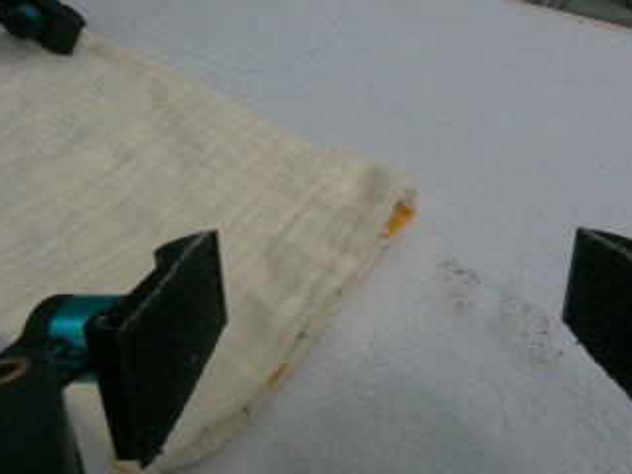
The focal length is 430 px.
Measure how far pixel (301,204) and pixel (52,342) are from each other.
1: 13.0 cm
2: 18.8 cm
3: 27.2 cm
1: 13.0 cm
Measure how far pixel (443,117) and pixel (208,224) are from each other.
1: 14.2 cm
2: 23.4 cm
1: 14.2 cm
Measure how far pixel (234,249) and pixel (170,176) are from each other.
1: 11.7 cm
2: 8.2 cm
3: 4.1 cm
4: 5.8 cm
4: 5.8 cm
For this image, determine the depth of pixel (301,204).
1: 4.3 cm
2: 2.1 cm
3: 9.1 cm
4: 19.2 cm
4: 19.2 cm
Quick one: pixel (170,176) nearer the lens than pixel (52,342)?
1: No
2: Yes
1: No
